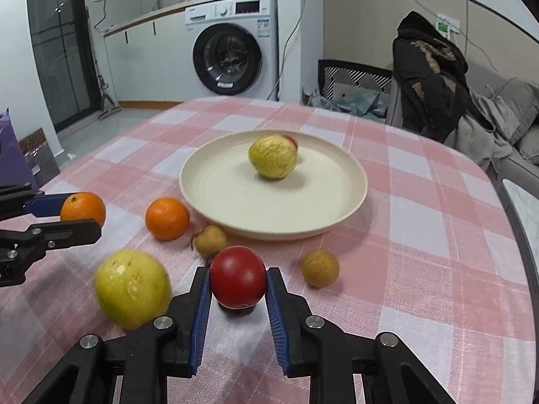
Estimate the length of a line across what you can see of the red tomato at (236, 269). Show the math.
Real size ≈ 3.1 cm
Opposite edges: (235, 246), (240, 310)
Size in pixels = sqrt((240 - 235)^2 + (310 - 246)^2) = 64 px
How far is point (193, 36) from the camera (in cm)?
128.8
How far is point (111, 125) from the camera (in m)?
1.975
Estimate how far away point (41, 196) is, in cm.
16.0
